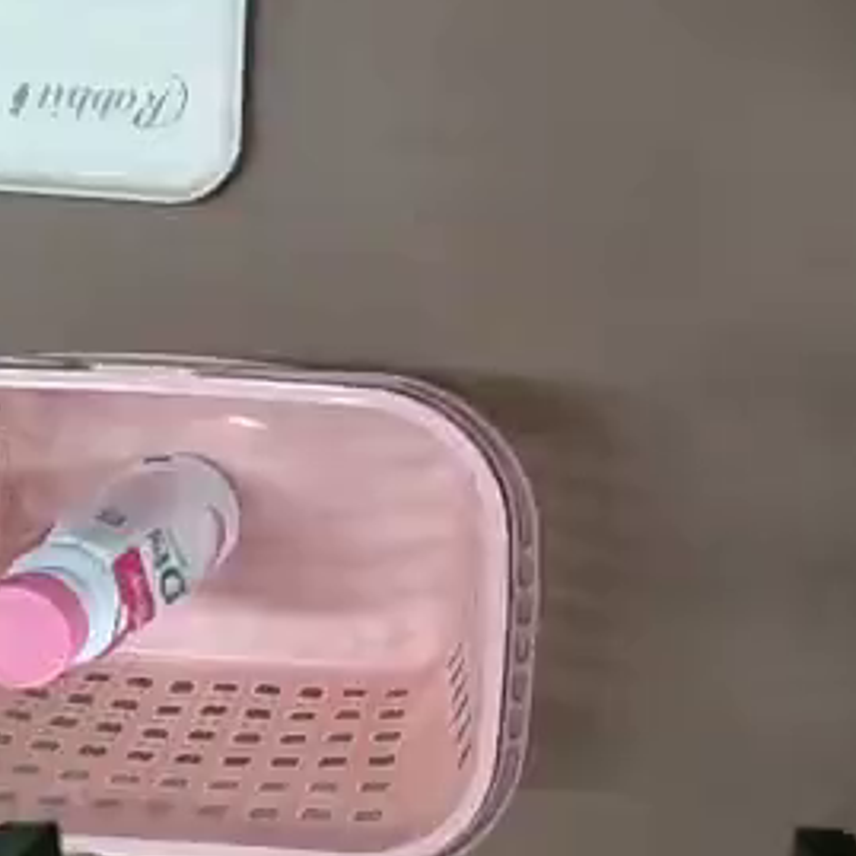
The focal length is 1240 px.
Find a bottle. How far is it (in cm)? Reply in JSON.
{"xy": [119, 561], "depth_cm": 48.2}
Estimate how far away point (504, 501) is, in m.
0.457
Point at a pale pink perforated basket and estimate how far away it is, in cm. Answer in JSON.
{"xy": [316, 714], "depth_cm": 60.5}
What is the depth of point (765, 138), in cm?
60.5
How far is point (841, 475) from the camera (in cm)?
63.1
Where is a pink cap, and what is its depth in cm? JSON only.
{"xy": [27, 625], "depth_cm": 43.4}
